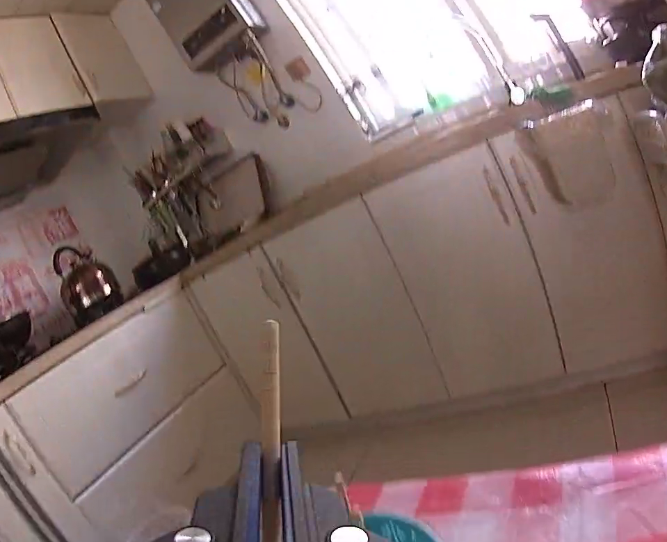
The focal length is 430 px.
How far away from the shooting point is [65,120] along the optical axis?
1.31 metres

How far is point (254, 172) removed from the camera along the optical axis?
1.78 meters

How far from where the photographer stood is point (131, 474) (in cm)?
104.0

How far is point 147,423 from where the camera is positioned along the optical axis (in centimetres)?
116.1

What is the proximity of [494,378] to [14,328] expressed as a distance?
4.766 ft

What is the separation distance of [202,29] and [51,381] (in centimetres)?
143.4

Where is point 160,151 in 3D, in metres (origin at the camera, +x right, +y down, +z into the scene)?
(-0.808, -0.609, 1.908)

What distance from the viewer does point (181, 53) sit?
5.187 feet

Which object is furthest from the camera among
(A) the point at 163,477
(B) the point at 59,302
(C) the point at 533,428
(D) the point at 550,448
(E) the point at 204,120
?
(E) the point at 204,120

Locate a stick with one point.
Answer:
(270,512)

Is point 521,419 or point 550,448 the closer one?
point 550,448

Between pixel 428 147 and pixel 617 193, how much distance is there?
1.583ft

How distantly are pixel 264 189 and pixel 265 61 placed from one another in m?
0.56

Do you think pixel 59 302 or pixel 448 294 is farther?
pixel 59 302

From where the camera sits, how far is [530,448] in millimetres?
969

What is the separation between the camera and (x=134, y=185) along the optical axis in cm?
194.8

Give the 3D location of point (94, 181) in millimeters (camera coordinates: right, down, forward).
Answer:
(-1161, -494, 1875)

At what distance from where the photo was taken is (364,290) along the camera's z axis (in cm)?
122.4
